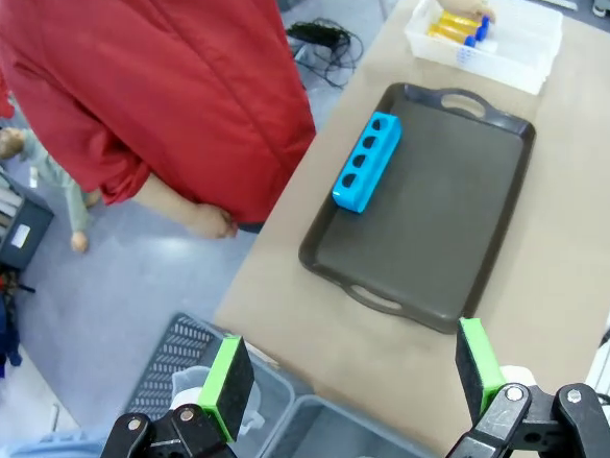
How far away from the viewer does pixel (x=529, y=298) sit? Approximately 49.3 centimeters.
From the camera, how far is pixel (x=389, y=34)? Somewhere near 74.8 centimeters.
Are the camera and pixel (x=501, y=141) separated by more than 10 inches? Yes.
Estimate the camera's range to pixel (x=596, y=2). It's roughly 146.1 centimeters from the lens.
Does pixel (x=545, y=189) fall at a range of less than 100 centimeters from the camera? Yes.
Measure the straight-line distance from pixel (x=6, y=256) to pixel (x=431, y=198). Approximately 277.1 centimeters.
